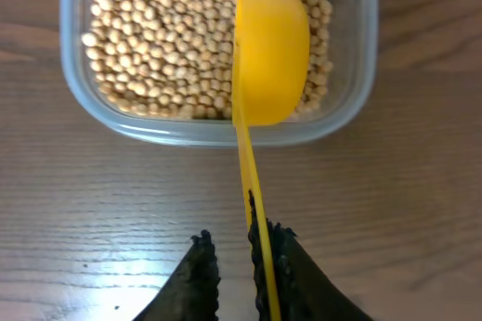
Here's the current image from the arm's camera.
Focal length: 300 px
Does the extended centerline of the gripper come within 4 cm of the yellow plastic scoop?
(A) No
(B) Yes
A
Is the yellow plastic scoop still farther away than 4 cm along the line the tool tip is pointing?
(A) No
(B) Yes
B
